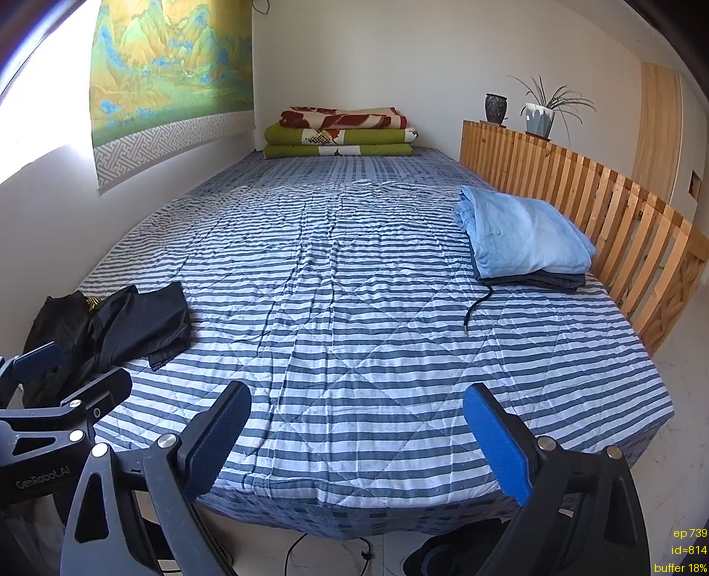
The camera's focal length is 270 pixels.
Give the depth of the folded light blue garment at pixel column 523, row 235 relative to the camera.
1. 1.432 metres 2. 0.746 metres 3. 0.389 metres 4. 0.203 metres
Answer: 3
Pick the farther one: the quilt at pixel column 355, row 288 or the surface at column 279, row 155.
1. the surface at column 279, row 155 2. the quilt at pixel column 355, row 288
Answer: 1
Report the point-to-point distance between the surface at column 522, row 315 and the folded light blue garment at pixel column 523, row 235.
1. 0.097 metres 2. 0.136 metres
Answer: 2
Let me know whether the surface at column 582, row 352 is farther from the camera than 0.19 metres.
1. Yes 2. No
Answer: 1
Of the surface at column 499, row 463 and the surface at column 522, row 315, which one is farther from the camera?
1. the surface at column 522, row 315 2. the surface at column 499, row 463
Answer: 1
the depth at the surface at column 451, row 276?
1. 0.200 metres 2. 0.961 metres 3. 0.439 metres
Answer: 3
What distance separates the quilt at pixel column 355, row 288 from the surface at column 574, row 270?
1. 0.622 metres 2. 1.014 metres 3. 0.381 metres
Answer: 3
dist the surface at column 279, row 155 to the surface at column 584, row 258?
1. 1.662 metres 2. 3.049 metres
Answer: 1
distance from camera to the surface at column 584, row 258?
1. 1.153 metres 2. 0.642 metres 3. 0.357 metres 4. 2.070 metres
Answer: 3
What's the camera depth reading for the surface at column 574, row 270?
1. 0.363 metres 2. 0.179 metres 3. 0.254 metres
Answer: 1
